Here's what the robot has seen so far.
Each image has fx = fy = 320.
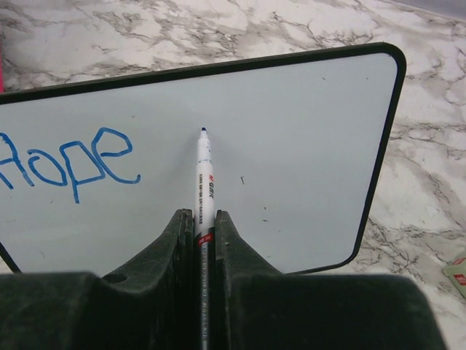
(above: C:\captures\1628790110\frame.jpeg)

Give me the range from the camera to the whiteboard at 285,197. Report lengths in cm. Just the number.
25.0

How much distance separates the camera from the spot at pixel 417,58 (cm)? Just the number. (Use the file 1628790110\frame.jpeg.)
45.9

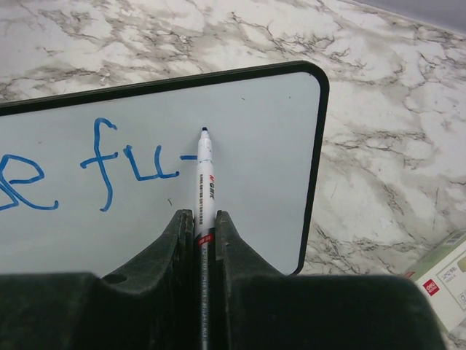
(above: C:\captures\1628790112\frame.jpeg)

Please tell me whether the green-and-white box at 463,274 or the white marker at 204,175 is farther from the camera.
green-and-white box

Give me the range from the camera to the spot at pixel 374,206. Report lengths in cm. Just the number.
37.9

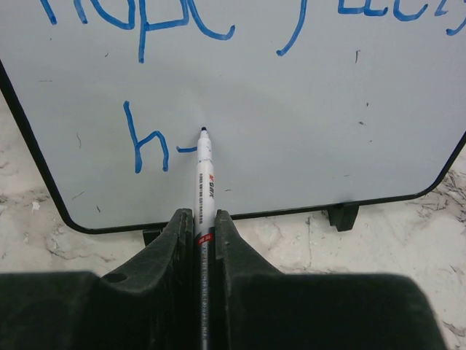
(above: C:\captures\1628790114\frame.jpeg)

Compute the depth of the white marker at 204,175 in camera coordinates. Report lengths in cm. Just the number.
16.0

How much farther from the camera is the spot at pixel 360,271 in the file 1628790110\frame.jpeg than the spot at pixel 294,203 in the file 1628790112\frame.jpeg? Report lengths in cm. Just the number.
10.5

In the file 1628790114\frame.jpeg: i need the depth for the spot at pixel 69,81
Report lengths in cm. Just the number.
16.0

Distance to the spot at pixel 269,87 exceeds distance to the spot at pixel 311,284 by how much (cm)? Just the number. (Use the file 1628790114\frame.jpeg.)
15.1

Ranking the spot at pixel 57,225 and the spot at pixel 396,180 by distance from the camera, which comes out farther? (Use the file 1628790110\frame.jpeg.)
spot at pixel 396,180

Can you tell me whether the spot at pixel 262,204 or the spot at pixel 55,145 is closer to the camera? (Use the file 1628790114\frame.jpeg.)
spot at pixel 55,145

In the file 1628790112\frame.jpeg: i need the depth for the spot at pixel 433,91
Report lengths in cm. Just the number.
44.5

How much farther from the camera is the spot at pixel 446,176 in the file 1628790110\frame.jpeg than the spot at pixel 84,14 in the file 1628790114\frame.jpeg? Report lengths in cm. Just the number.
25.8

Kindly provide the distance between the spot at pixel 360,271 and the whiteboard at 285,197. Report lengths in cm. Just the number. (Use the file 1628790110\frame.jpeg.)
16.4

